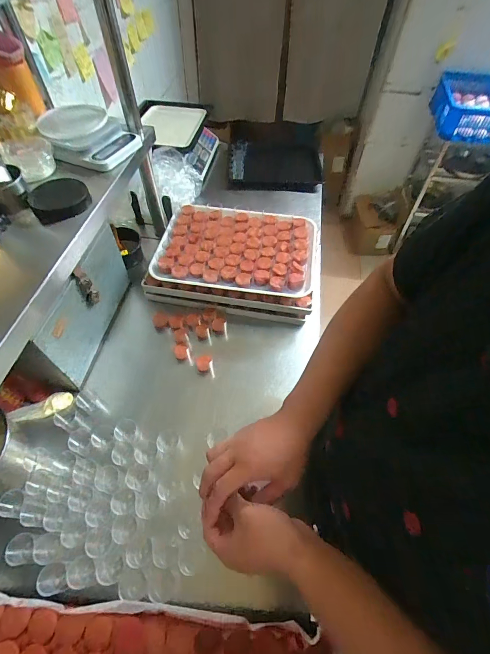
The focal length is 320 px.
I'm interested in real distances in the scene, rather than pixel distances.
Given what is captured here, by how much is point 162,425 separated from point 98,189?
635mm

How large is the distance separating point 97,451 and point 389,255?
191.2 cm

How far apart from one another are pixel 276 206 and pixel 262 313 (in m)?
0.550

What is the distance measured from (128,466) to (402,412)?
55.4 cm

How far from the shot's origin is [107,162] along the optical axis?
0.691m

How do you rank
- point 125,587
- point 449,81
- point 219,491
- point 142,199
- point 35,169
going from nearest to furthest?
point 219,491 < point 125,587 < point 35,169 < point 142,199 < point 449,81

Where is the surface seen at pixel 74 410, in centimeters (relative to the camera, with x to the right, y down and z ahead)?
(-37.7, 18.4, 70.7)

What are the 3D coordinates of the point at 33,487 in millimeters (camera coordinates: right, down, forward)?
(-397, 300, 599)

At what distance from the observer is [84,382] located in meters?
0.750

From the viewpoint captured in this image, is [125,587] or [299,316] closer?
[125,587]

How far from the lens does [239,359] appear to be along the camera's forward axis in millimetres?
787

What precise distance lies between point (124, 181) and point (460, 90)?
1670mm

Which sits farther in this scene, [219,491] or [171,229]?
[171,229]

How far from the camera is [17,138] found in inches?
27.28

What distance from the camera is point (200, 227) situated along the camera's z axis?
895mm

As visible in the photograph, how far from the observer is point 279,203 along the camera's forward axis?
1.198m

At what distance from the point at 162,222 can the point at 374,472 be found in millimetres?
971

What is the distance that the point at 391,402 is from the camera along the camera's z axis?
1.038 ft

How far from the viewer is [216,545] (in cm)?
38.5

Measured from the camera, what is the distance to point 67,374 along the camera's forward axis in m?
0.687

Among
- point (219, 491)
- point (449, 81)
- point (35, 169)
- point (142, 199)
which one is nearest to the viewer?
point (219, 491)

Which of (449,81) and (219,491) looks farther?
(449,81)

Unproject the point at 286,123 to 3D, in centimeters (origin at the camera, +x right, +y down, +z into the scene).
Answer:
(26.1, -128.1, 201.3)
